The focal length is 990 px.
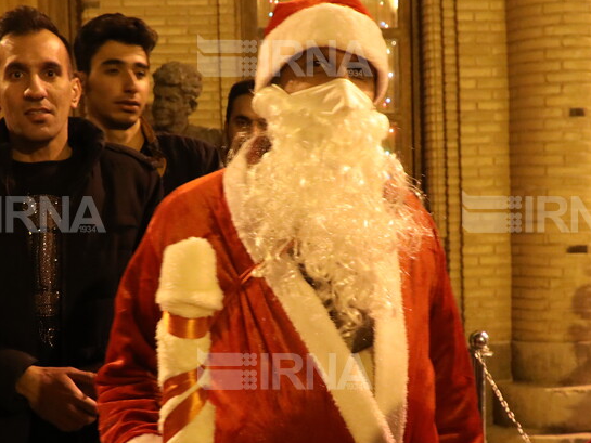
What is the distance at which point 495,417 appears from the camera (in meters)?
7.88

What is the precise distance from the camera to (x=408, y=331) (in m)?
2.17

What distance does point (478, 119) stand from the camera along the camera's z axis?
27.5 feet

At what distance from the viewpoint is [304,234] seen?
7.10ft

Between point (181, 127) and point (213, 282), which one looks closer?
point (213, 282)

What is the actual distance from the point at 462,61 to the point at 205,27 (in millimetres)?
2129

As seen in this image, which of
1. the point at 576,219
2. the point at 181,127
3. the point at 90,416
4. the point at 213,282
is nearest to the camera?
the point at 213,282

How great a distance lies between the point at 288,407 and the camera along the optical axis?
2049 mm

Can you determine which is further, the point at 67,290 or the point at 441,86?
the point at 441,86

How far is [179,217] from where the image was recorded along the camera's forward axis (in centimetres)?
223

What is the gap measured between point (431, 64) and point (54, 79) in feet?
18.9

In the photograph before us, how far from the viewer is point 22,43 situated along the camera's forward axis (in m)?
3.11

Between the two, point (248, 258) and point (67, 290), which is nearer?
point (248, 258)

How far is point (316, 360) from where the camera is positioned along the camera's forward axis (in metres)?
2.05

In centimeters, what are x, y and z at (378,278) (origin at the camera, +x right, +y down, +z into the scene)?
(18, 13, 216)

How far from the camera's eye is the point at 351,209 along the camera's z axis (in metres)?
2.23

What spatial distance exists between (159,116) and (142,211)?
344cm

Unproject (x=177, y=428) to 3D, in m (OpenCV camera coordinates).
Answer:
(-0.24, 0.42, 2.00)

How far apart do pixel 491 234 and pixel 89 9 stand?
3766 millimetres

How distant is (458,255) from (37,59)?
19.0 ft

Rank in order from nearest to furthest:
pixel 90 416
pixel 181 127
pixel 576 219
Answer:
pixel 90 416 < pixel 181 127 < pixel 576 219

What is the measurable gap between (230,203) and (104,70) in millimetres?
1774

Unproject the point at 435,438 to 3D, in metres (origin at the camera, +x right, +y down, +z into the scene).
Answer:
(0.31, 0.49, 2.19)
